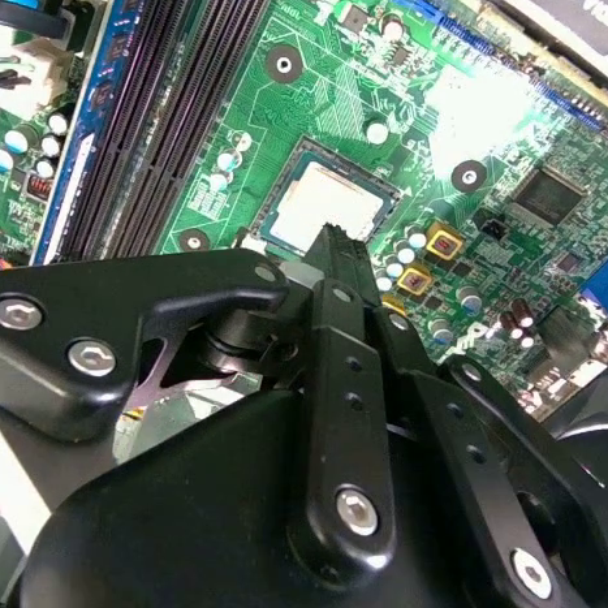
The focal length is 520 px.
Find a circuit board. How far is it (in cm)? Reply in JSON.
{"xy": [471, 146], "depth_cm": 17.9}
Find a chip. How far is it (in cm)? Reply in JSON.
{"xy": [547, 199], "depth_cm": 18.5}
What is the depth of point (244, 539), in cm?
6.1
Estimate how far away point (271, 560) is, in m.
0.060
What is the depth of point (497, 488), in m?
0.079
